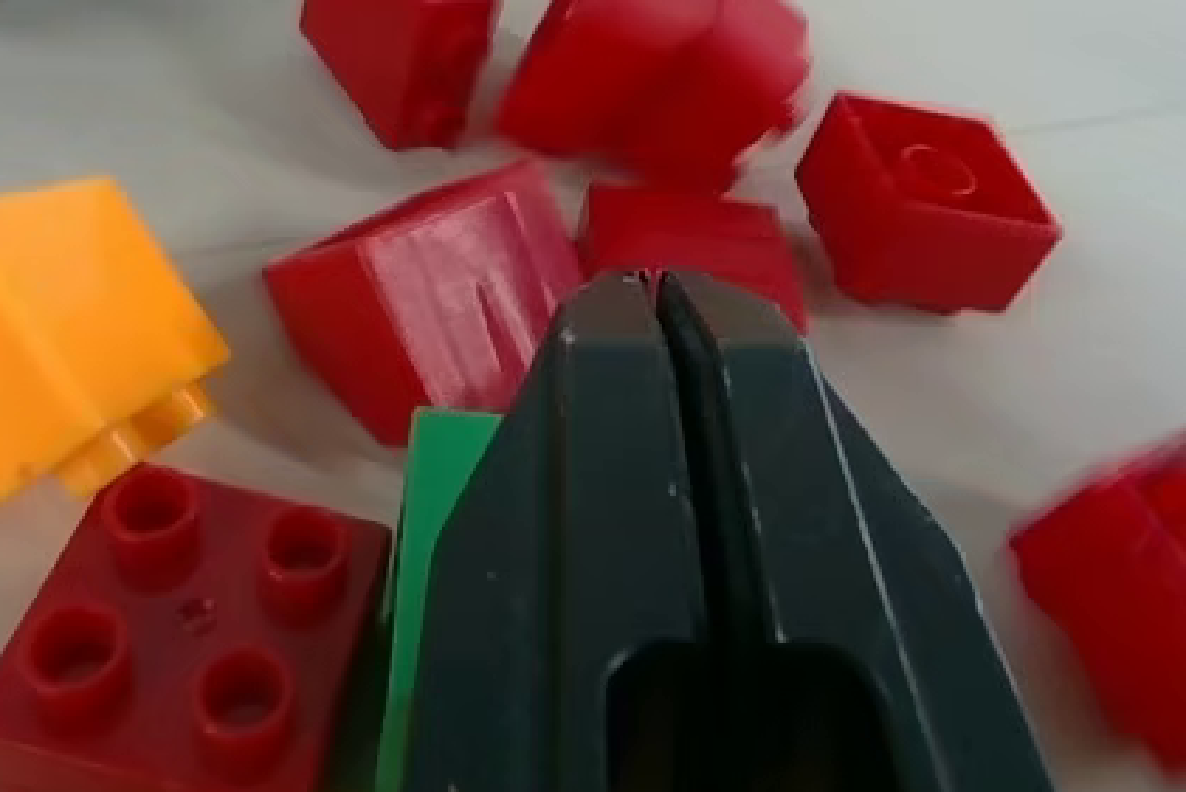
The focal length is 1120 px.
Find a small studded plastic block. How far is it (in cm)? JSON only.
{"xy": [156, 708], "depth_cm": 10.0}
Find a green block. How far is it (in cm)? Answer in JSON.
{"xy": [449, 441], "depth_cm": 11.3}
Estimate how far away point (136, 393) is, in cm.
12.4
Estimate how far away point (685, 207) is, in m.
0.175
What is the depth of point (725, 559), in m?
0.063
